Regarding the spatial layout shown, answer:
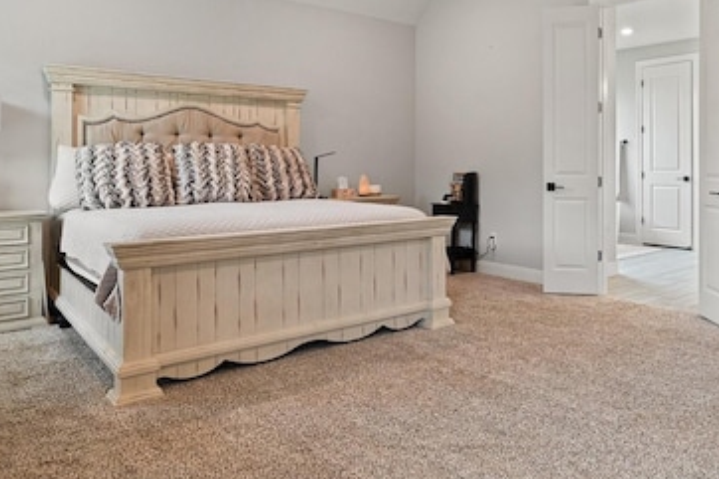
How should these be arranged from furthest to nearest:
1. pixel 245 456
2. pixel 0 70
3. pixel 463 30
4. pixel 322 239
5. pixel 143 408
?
1. pixel 463 30
2. pixel 0 70
3. pixel 322 239
4. pixel 143 408
5. pixel 245 456

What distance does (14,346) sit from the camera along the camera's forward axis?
3876mm

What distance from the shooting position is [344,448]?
2358 millimetres

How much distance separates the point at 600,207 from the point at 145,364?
3297 millimetres

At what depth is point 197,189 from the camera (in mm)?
4338

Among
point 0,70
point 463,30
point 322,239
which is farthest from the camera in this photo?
point 463,30

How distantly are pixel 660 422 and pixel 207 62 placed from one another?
4277mm

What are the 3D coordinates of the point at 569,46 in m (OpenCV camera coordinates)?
(1.66, -1.52, 4.49)

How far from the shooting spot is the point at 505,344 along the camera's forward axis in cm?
346

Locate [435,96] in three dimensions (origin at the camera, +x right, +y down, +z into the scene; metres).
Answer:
(0.79, -1.45, 5.99)

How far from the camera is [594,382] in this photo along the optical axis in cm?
282

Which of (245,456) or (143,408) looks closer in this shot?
(245,456)

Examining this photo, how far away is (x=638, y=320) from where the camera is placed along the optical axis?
384 centimetres

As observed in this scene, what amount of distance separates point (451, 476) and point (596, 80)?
11.3 feet

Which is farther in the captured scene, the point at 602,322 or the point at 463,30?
the point at 463,30

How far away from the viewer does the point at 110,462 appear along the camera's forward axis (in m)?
2.38

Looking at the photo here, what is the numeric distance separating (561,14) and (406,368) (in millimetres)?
3062

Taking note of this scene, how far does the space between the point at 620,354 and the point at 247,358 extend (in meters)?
1.95

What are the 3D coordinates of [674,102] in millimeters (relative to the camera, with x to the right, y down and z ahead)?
(3929, -1694, 6949)

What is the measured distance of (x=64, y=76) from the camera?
445cm

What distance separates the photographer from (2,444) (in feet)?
8.47

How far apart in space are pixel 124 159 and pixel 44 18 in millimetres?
1246

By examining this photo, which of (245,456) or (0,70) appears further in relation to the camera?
(0,70)
